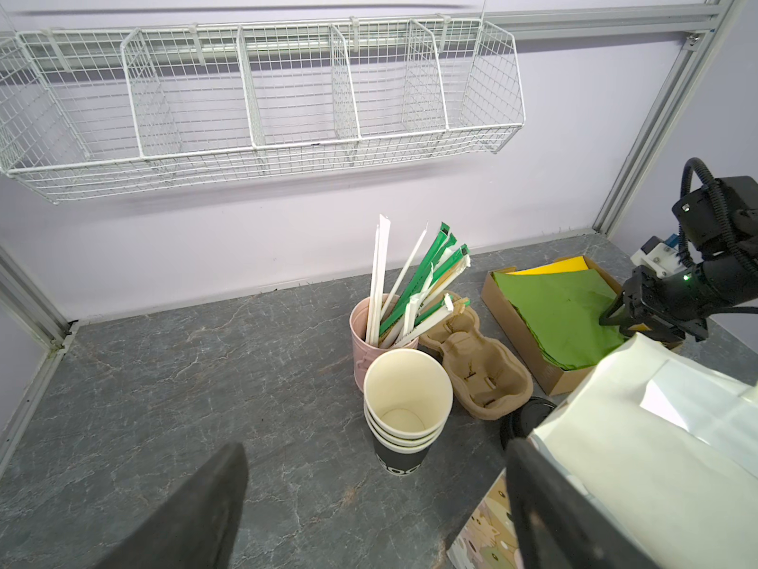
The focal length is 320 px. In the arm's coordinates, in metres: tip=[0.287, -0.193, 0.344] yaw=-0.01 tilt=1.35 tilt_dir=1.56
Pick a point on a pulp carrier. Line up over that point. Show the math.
Pulp carrier: at (476, 364)
Going straight down, the gripper lands: below the image
Offset right in the image ~ 0.167 m
Offset up in the image ~ 0.251 m
Image right, in the arm's axes = (cos(yaw), sin(yaw)) = (cos(-0.01), sin(-0.01)) = (1.000, -0.010)
Image up, in the arm's axes = (-sin(yaw), cos(yaw)) = (0.010, 1.000)
Move = offset right * image right + offset up * image up = 0.167 * (1.000, -0.010) + 0.251 * (0.010, 1.000) = (0.170, 0.249) m
New position = tip + move = (0.287, -0.193) + (0.170, 0.249) = (0.457, 0.056) m
Distance to move = sqrt(0.170**2 + 0.249**2) = 0.301 m
Already lined up (within 0.02 m)? 0.301 >= 0.02, so no
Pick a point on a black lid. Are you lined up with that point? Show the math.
Black lid: at (527, 418)
Going straight down, the gripper lands: below the image
Offset right in the image ~ 0.200 m
Offset up in the image ~ 0.160 m
Image right, in the arm's axes = (cos(yaw), sin(yaw)) = (cos(-0.01), sin(-0.01)) = (1.000, -0.010)
Image up, in the arm's axes = (-sin(yaw), cos(yaw)) = (0.010, 1.000)
Move = offset right * image right + offset up * image up = 0.200 * (1.000, -0.010) + 0.160 * (0.010, 1.000) = (0.202, 0.158) m
New position = tip + move = (0.287, -0.193) + (0.202, 0.158) = (0.489, -0.035) m
Distance to move = sqrt(0.202**2 + 0.158**2) = 0.256 m
Lined up (within 0.02 m)? 0.256 >= 0.02, so no
